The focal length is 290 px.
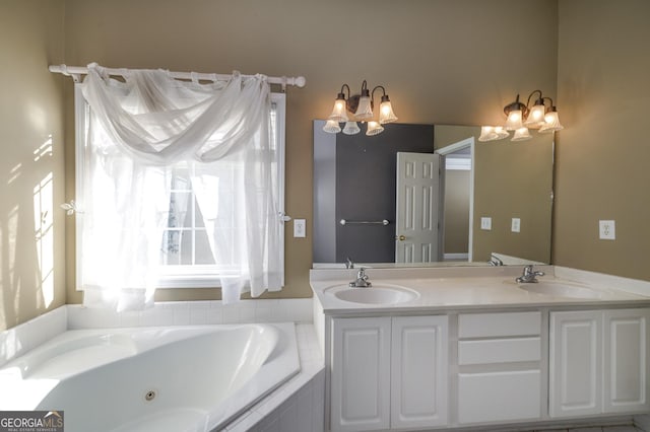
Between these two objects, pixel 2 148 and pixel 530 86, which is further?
pixel 530 86

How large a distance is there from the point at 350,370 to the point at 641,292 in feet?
5.47

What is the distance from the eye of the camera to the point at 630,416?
1.64 m

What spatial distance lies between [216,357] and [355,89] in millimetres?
1836

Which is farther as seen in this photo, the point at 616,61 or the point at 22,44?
the point at 616,61

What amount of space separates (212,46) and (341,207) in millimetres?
1283

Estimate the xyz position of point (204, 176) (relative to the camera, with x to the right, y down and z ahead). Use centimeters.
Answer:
(-69, -22, 167)

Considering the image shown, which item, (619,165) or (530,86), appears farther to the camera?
(530,86)

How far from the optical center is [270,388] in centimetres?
118

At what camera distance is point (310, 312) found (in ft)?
6.25

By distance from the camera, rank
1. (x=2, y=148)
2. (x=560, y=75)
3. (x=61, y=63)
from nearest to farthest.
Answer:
(x=2, y=148), (x=61, y=63), (x=560, y=75)

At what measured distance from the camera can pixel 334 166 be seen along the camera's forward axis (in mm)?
1898

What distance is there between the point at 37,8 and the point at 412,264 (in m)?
2.57

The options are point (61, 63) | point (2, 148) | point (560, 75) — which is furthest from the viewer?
point (560, 75)

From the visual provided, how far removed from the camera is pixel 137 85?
161 centimetres

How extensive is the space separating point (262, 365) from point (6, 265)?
4.25ft

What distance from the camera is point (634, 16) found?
1646 mm

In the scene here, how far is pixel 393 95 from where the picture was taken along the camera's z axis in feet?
6.39

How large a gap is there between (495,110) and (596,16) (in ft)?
2.46

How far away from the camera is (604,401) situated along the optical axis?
5.01ft

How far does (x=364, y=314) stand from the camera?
1.38m

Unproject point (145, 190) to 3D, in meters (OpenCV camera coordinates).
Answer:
(-0.99, -0.14, 1.61)

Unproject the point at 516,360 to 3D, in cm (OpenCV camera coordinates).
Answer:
(96, 73, 147)
